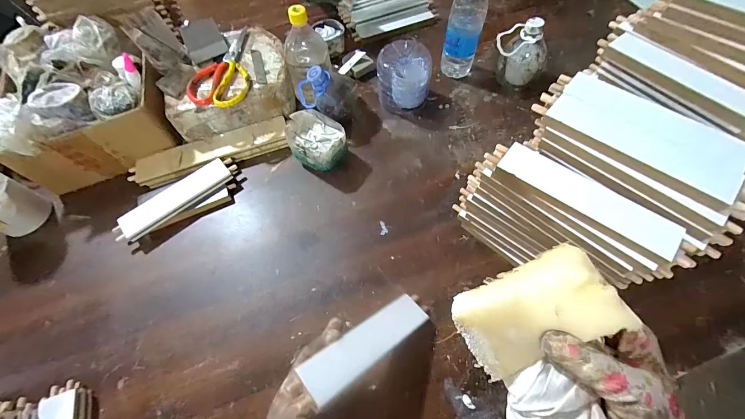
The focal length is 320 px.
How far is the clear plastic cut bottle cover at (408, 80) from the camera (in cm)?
64.6
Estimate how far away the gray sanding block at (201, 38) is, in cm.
60.9
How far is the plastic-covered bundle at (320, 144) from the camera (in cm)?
58.6
